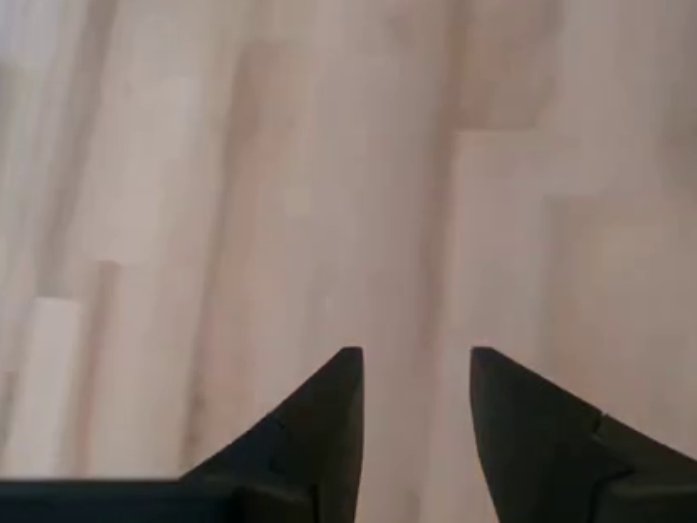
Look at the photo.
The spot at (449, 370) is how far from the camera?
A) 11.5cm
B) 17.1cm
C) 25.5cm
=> C
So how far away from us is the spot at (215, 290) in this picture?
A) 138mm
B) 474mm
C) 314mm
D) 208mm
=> C
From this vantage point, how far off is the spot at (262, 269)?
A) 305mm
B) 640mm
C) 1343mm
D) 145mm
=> A
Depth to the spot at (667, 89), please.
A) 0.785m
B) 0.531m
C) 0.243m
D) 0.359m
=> C
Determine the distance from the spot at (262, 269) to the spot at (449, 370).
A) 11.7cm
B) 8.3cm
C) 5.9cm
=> A
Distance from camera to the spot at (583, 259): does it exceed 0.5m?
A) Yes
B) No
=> B
